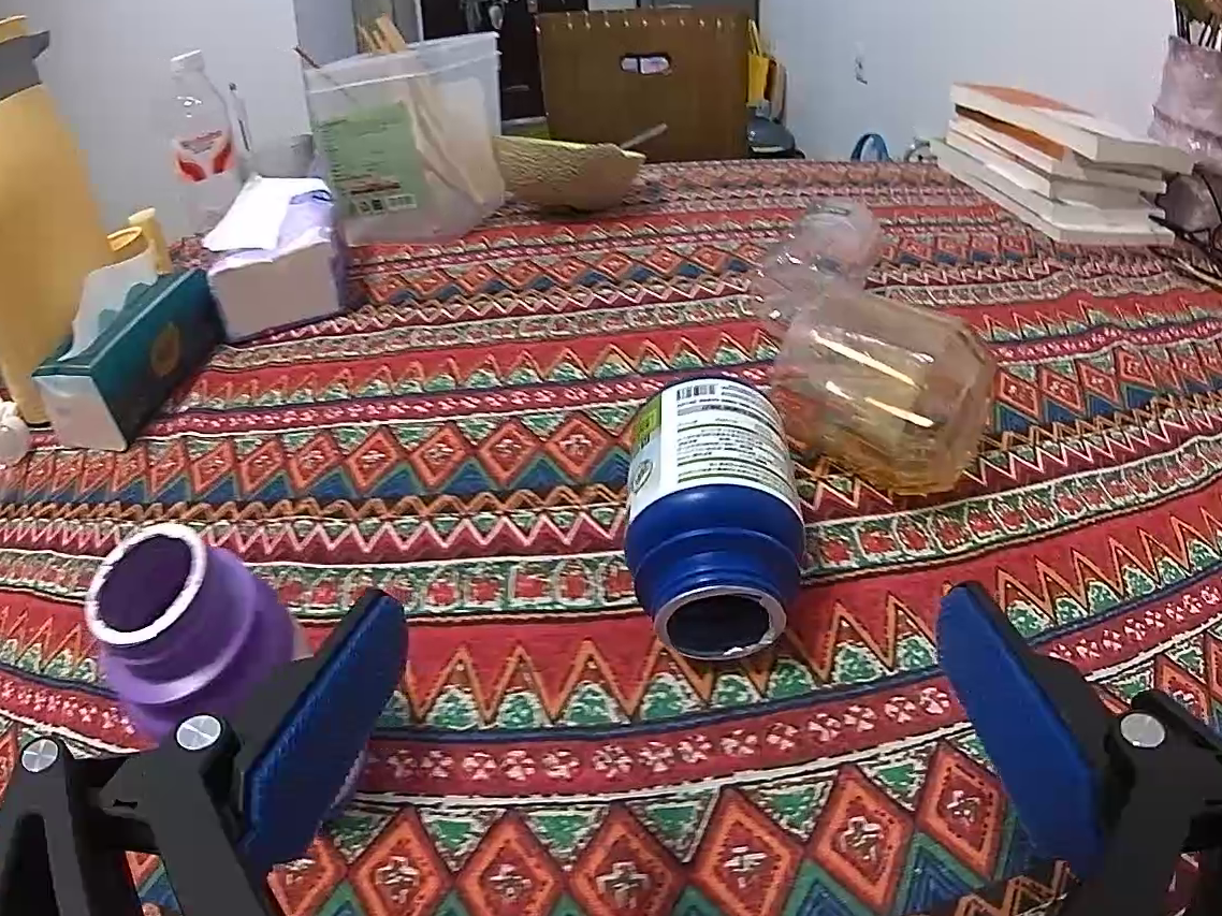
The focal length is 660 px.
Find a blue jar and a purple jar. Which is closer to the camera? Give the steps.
Blue jar: pixel (712, 512), depth ≈ 20.1 cm
Purple jar: pixel (179, 640), depth ≈ 12.0 cm
Comparison: 12.0 < 20.1
Closer: purple jar
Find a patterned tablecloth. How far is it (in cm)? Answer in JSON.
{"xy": [566, 812], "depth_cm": 17.8}
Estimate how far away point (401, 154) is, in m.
0.50
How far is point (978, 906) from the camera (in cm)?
14.0
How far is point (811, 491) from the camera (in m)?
0.29
